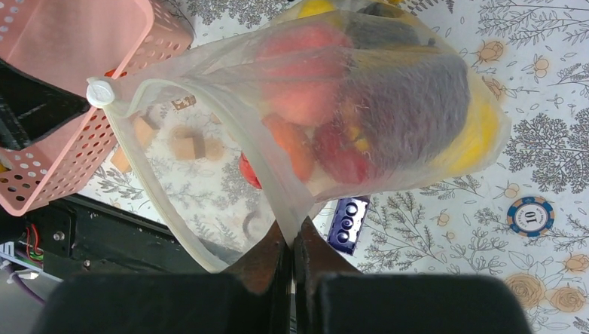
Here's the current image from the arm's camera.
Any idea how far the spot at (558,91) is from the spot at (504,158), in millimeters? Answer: About 73 mm.
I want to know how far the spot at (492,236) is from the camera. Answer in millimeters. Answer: About 326 mm.
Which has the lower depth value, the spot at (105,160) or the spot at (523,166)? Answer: The spot at (523,166).
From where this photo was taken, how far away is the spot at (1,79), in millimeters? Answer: About 261 mm.
